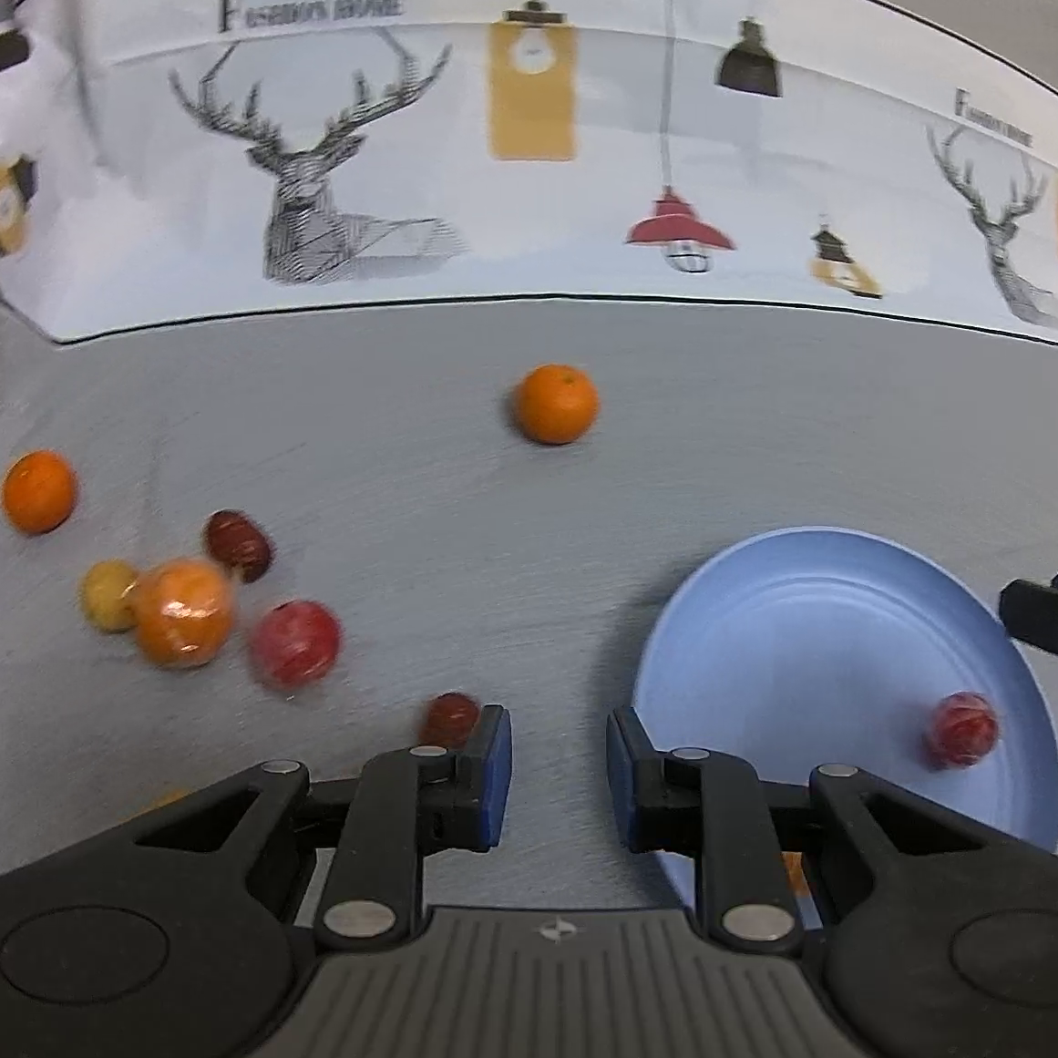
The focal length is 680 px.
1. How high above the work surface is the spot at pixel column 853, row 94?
125 mm
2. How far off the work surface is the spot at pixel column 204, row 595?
32 mm
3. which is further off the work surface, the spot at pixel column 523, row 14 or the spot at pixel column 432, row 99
the spot at pixel column 523, row 14
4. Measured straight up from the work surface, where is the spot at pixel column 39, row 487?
27 mm
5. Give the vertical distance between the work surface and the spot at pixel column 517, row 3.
145 mm
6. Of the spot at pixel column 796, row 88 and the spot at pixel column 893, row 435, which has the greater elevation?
the spot at pixel column 796, row 88
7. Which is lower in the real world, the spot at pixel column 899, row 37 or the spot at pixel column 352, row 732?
the spot at pixel column 352, row 732
